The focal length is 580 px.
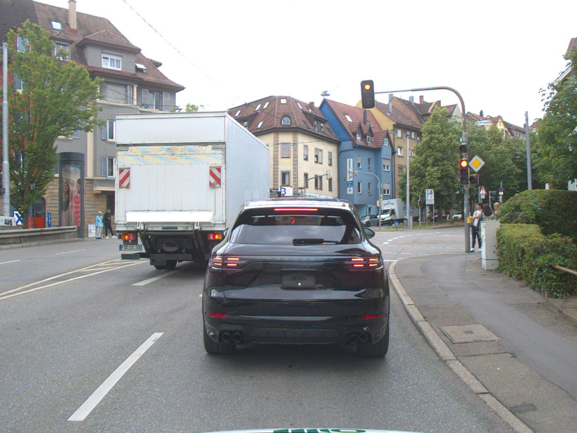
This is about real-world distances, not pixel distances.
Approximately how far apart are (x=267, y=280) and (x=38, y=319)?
4217mm

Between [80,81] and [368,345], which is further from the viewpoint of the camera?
[80,81]

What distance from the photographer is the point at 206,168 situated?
500 inches

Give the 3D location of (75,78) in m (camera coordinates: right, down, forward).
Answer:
(-10.31, -6.36, 28.21)

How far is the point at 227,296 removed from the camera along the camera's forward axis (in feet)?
18.8

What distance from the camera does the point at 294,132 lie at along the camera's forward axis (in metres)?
69.3

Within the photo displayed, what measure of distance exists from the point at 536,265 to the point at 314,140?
212 feet

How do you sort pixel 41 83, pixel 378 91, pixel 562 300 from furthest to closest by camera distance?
pixel 41 83, pixel 378 91, pixel 562 300

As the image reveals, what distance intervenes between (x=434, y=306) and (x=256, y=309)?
394 cm

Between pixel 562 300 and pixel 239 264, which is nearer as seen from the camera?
pixel 239 264

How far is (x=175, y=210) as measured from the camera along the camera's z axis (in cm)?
1278

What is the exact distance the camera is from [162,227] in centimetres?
1284

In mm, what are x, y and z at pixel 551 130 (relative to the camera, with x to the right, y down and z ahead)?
(7792, -2427, 17225)

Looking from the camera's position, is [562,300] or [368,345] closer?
[368,345]

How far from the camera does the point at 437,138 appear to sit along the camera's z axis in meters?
64.1

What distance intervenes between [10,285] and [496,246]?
10386 millimetres

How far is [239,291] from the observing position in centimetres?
558

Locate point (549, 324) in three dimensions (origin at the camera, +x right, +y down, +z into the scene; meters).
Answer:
(3.22, 1.28, 7.20)

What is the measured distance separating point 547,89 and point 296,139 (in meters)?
53.3

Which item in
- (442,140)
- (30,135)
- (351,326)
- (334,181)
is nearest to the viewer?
(351,326)

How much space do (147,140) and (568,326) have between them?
9.20 metres

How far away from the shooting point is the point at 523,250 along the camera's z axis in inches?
398

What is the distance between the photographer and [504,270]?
12409mm
